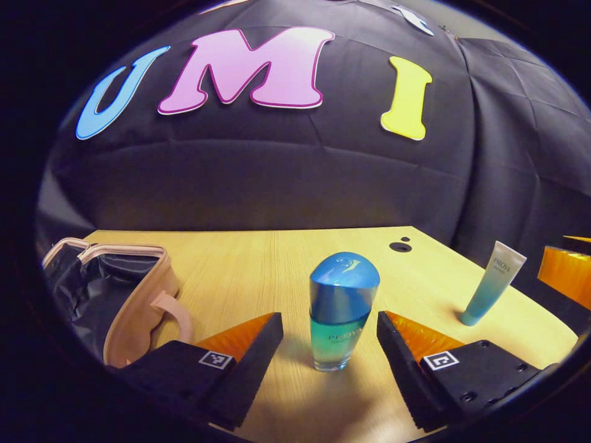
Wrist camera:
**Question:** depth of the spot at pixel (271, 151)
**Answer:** About 388 mm.

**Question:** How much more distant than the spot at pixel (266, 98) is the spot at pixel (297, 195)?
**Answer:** About 120 mm.

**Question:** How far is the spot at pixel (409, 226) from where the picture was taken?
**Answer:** About 516 mm.

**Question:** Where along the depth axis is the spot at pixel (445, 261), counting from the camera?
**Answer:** About 339 mm.

